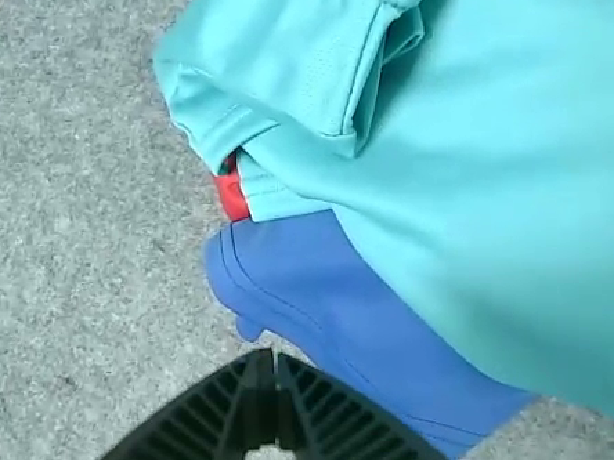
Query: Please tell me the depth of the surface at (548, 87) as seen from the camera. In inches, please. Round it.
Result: 7 in.
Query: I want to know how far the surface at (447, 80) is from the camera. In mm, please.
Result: Roughly 201 mm from the viewpoint.
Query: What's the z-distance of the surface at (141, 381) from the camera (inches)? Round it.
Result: It's roughly 12 in from the lens.
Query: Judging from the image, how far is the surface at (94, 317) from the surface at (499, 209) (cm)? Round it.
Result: Close to 22 cm.
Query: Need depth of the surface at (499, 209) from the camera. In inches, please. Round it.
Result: I'd say 7 in.
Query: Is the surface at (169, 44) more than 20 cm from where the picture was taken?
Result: yes
